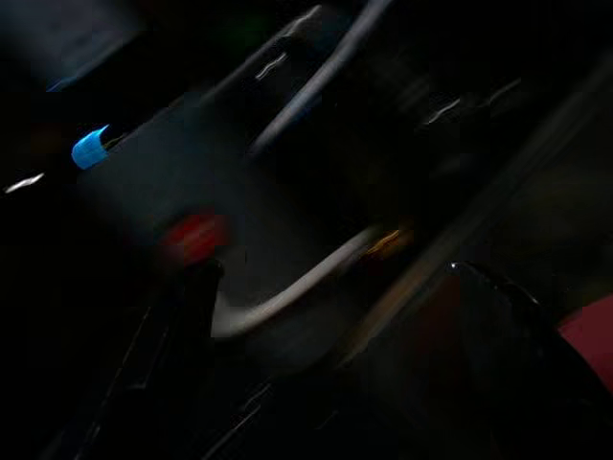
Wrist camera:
Is the spot at pixel <489, 356> farther from the camera than the spot at pixel <394, 342>? -> No.
distance from camera to the spot at pixel <235, 328> (cm)? Round it. Just the number. -> 31
Please compare the spot at pixel <153, 231> and the spot at pixel <197, 269> and say which is nearer to the camera. -> spot at pixel <197, 269>
Let me know whether the spot at pixel <315, 355> is farther from the camera than 20 cm. -> Yes.
Could you estimate how far the spot at pixel <288, 261> is from the camera (cm)? Round it. Just the number. -> 31
Find the real distance, not the image one, between the spot at pixel <315, 355> and the spot at pixel <197, 269>. Give it in cm. Round it. Just the number. -> 26
What's the as-the-crow-flies distance from the spot at pixel <288, 261> to the spot at pixel <153, 231> (cm)? Round it. Just the number. -> 10
